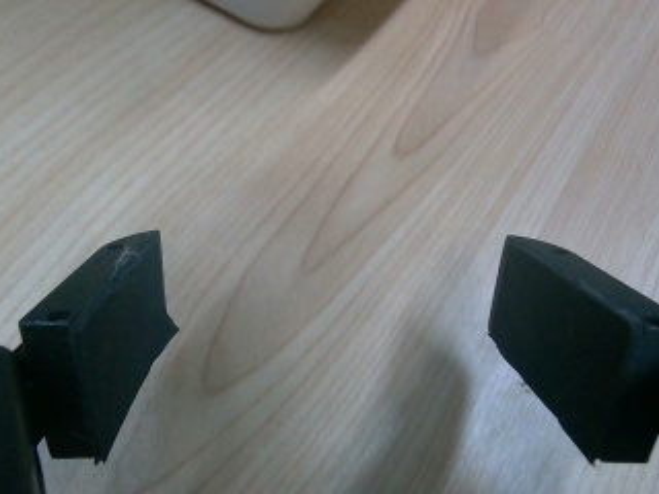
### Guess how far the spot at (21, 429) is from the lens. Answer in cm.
Estimated at 5.1 cm.

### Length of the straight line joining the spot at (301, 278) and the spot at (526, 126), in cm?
It's about 9.3 cm.

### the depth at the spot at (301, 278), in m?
Around 0.120 m.

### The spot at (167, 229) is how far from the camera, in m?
I'd estimate 0.122 m.

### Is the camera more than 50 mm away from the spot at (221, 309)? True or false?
true

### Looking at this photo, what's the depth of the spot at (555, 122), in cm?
Depth: 15.6 cm.

